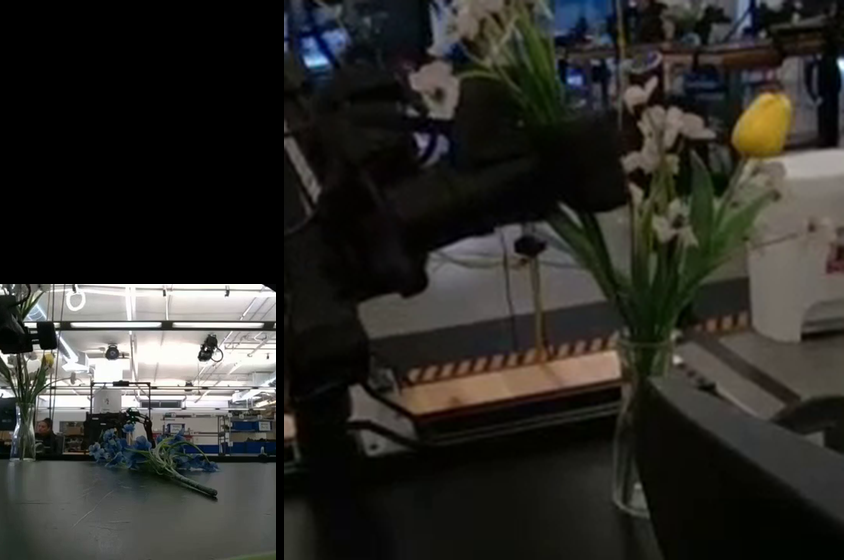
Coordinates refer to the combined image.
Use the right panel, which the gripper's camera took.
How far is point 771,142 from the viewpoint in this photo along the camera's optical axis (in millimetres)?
652

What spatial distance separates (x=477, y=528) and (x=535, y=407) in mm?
198

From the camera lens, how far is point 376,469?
2.466 ft

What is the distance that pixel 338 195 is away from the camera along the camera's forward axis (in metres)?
0.572

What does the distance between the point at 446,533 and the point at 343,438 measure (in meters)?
0.144

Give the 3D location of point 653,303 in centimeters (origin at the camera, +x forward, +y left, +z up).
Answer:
(66.2, -6.3, -1.7)

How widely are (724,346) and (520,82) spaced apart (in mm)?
2711

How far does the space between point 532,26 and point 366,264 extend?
7.75 inches

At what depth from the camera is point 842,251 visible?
10.254 feet

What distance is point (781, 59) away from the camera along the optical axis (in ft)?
16.552

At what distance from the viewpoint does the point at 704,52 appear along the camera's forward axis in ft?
17.244

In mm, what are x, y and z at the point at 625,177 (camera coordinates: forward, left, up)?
(562, -36, 67)

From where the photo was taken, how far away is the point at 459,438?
2.604 feet

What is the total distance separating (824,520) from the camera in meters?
0.076

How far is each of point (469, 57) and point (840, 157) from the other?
2.828 m

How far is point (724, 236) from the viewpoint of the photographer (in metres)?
0.660

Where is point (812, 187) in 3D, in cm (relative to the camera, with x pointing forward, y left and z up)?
(299.8, -78.4, 30.6)

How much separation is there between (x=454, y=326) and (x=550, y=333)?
403 millimetres
